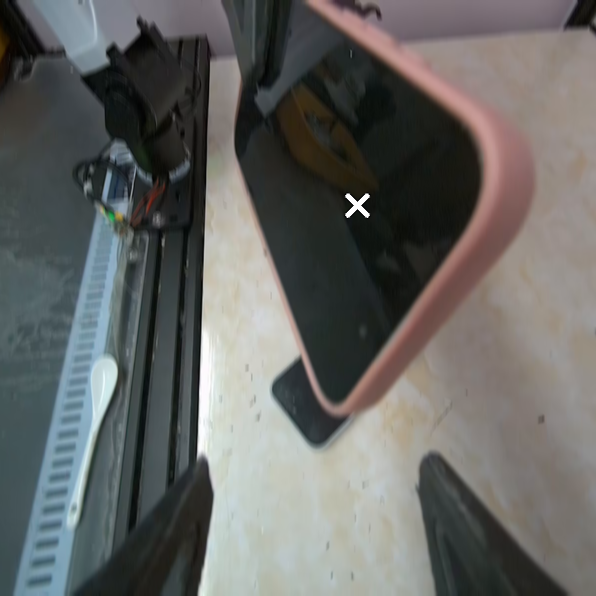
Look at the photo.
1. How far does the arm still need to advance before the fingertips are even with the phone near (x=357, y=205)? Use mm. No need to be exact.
14 millimeters
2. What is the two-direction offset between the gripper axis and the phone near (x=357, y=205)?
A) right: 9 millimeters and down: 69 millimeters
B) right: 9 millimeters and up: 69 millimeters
B
